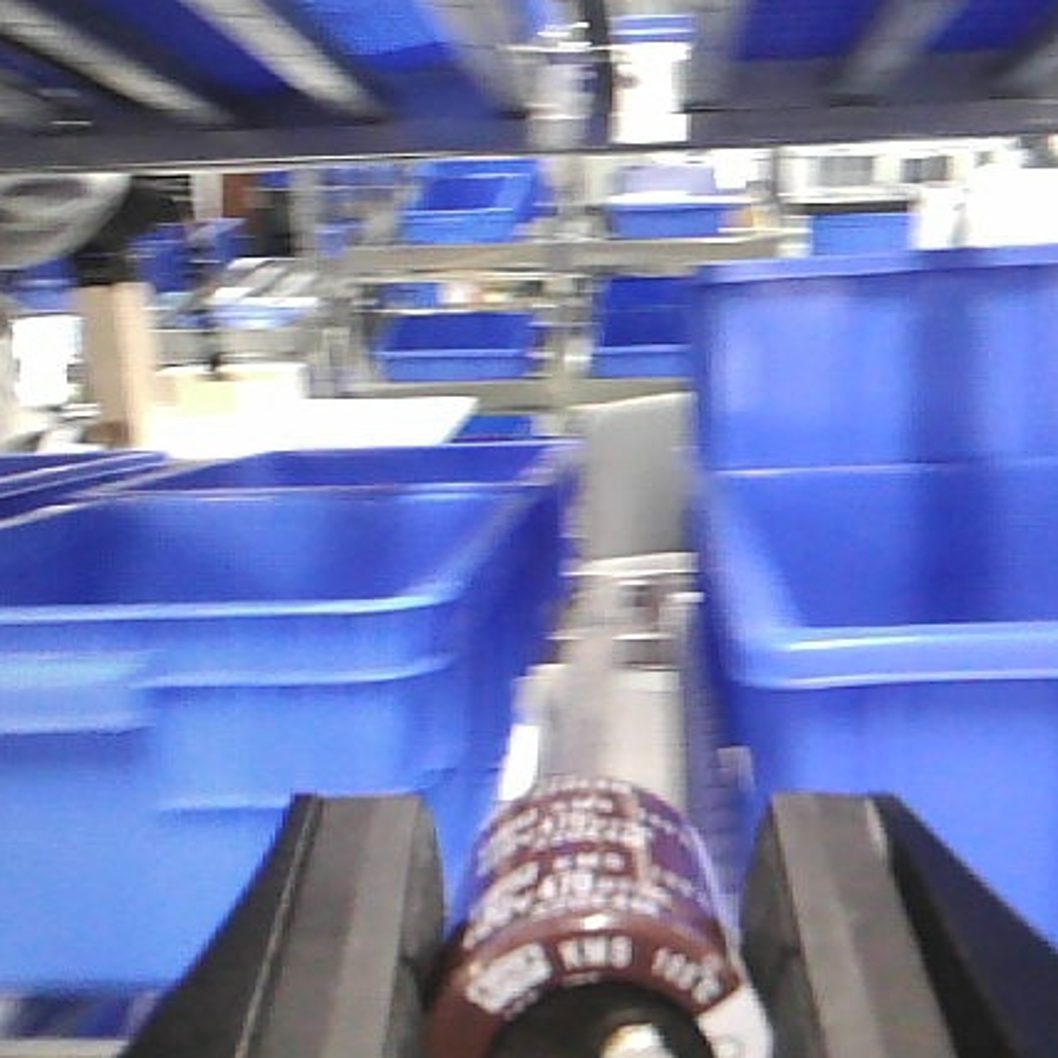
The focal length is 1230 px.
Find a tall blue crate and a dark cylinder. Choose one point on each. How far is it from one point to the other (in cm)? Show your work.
Tall blue crate: at (997, 353), depth: about 79.5 cm
Dark cylinder: at (595, 1029), depth: about 10.6 cm
Difference across the image: about 31.4 cm
Depth difference = 79.5 - 10.6 = 68.9 cm
Straight-line distance = sqrt(difference across the image^2 + depth difference^2) = sqrt(31.4^2 + 68.9^2) = 75.7 cm
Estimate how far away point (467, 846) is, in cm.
58.2
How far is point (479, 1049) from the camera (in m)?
0.10
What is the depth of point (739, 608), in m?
0.45
